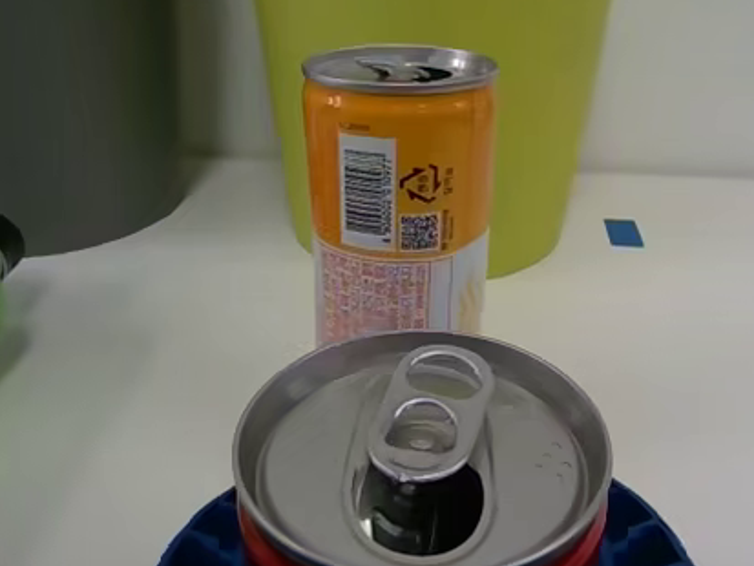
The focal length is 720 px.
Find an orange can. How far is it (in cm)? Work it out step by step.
Location: (400, 170)
Edges: (311, 194), (490, 194)
Apparent span = 490 - 311 = 179 px
Real span ≈ 4.8 cm
Depth = focal length × real span / apparent span = 720 × 4.8 / 179 = 19.3 cm
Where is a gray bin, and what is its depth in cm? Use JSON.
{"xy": [81, 64], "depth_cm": 34.8}
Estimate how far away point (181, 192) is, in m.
0.45
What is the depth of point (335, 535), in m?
0.10
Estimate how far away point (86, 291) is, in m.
0.35
